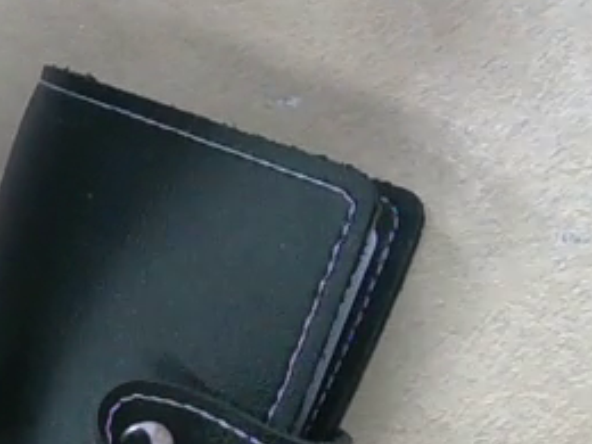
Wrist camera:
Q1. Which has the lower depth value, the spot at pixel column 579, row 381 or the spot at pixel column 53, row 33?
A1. the spot at pixel column 579, row 381

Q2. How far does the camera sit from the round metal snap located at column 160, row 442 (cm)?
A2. 14.9 centimetres

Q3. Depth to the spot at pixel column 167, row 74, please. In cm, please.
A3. 19.2 centimetres

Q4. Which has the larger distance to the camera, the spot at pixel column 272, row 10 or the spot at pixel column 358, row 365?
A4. the spot at pixel column 272, row 10

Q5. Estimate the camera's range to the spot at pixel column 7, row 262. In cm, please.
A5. 16.7 centimetres

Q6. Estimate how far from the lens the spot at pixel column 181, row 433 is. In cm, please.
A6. 14.8 centimetres

